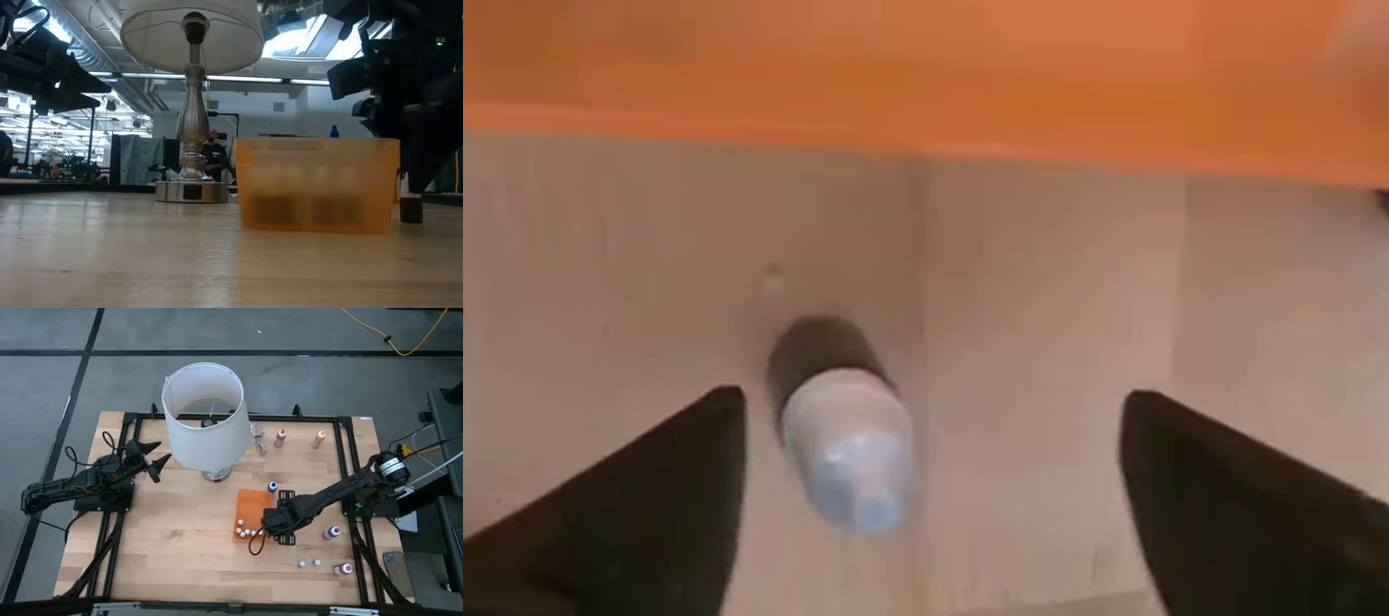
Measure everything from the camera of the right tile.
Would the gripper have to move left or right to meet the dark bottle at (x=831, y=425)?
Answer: From what I can see, left.
